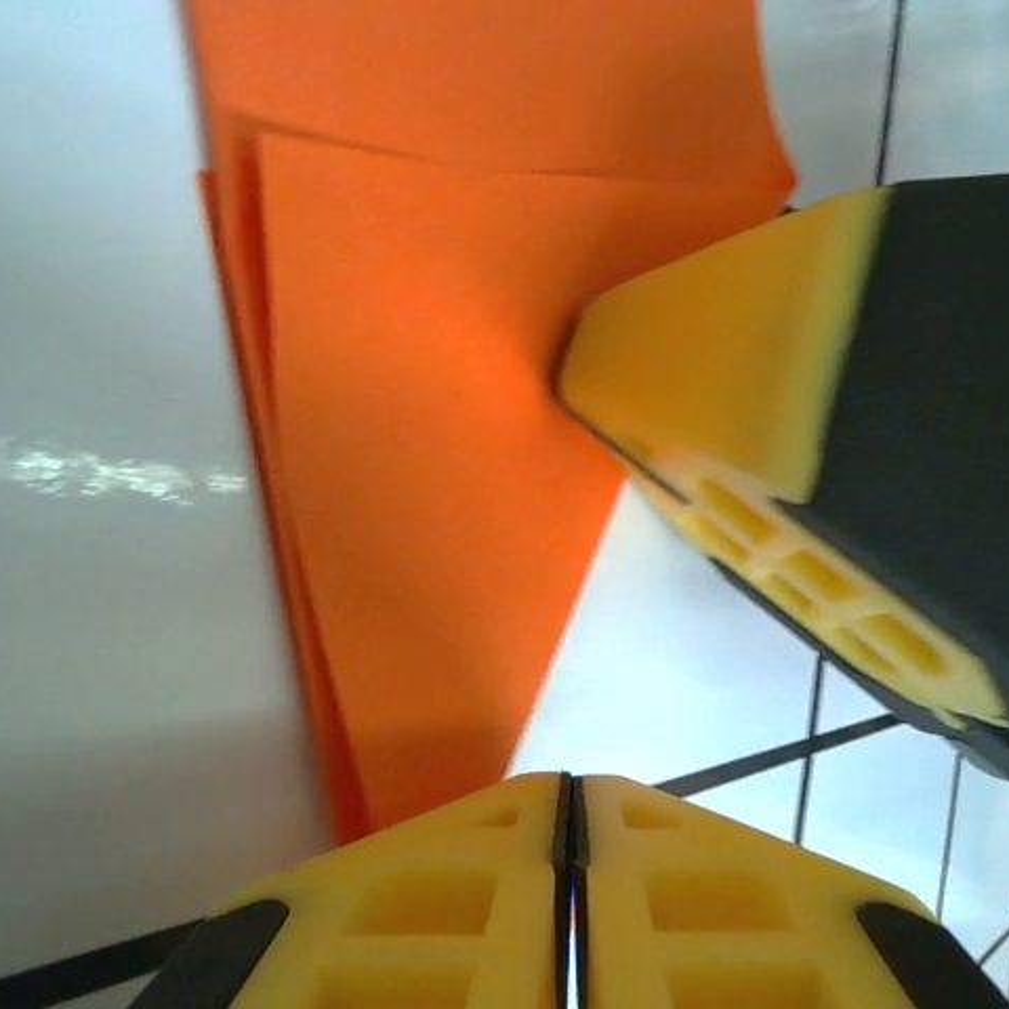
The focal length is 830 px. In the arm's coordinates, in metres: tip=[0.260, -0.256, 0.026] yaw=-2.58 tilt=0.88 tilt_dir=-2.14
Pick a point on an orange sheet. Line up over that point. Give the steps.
Orange sheet: at (436, 179)
Going straight down, the gripper lands at: (473, 768)
Offset right in the picture ≈ -0.005 m
Offset up in the picture ≈ 0.071 m
Picture right, in the arm's axes = (cos(yaw), sin(yaw)) = (cos(-2.58), sin(-2.58)) = (-0.846, -0.533)
Picture up, in the arm's axes = (-sin(yaw), cos(yaw)) = (0.533, -0.846)
Move = offset right * picture right + offset up * picture up = -0.005 * (-0.846, -0.533) + 0.071 * (0.533, -0.846) = (0.042, -0.057) m
New position = tip + move = (0.260, -0.256) + (0.042, -0.057) = (0.302, -0.313) m
Length of the move = sqrt(0.042^2 + (-0.057)^2) = 0.071 m
Lined up already (within 0.02 m)? 0.071 >= 0.02, so no
